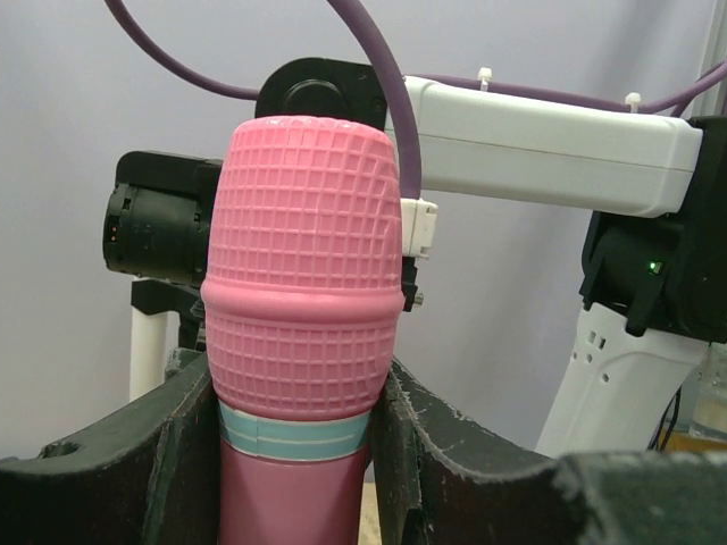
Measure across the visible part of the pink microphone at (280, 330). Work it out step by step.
True size ≈ 4.1 cm
Opposite edges: (207, 330), (394, 330)
Size in the image = 394 - 207 = 187 px
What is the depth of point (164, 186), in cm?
24.6
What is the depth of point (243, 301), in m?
0.097
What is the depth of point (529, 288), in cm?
62.3
